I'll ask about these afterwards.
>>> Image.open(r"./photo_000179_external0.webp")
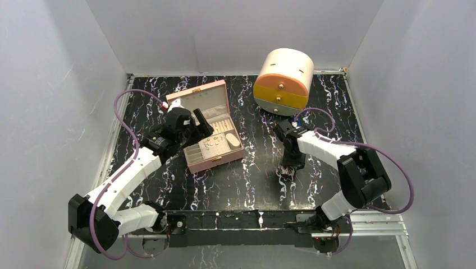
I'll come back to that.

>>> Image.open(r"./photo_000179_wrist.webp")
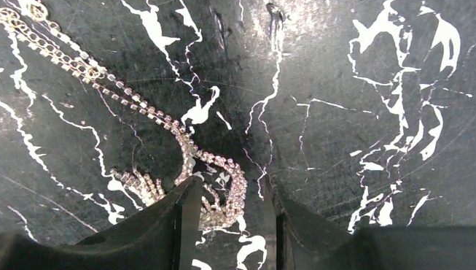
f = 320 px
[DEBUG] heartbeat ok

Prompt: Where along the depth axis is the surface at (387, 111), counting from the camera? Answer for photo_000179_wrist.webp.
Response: 16 cm

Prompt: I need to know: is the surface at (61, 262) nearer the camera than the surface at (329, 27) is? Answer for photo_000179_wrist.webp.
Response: yes

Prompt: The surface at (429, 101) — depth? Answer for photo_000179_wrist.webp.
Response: 16 cm

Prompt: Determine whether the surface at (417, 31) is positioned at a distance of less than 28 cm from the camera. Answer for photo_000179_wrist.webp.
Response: yes

